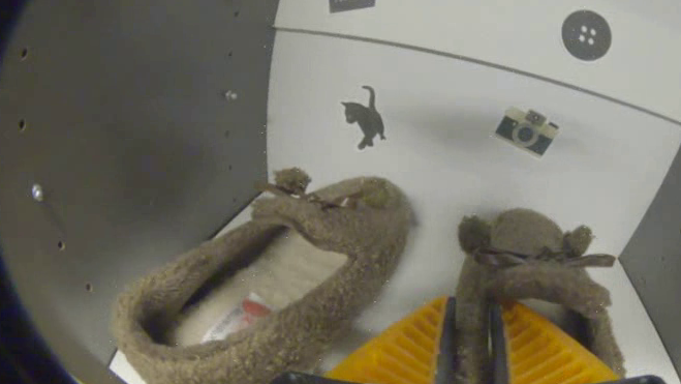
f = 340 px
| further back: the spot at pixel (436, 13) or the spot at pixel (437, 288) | the spot at pixel (437, 288) |
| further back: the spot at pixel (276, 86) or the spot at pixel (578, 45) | the spot at pixel (276, 86) |
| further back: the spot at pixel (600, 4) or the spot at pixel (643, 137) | the spot at pixel (643, 137) |
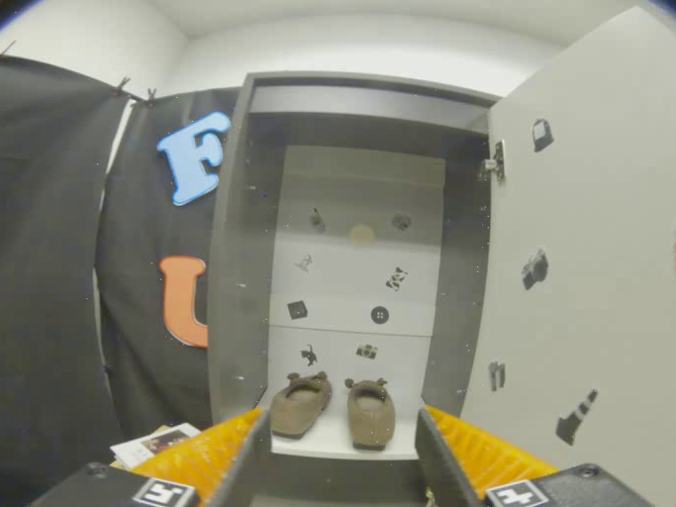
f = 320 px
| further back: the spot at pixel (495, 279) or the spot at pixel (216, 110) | the spot at pixel (216, 110) |
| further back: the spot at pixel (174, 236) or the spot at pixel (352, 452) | the spot at pixel (174, 236) |
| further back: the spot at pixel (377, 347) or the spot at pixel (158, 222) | the spot at pixel (158, 222) |
